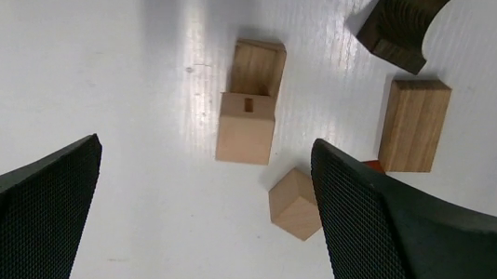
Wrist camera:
Turn the picture upside down. Is the small tan cube near x=297, y=203 now to the left or right of the tan bar?
Right
A sideways reach starts at the dark brown arch and ends at the small tan cube near x=297, y=203. Which image direction is that, right or left?
Left
If this photo were rotated 90 degrees counterclockwise, would the dark brown arch end up nearer the top or bottom?
Top
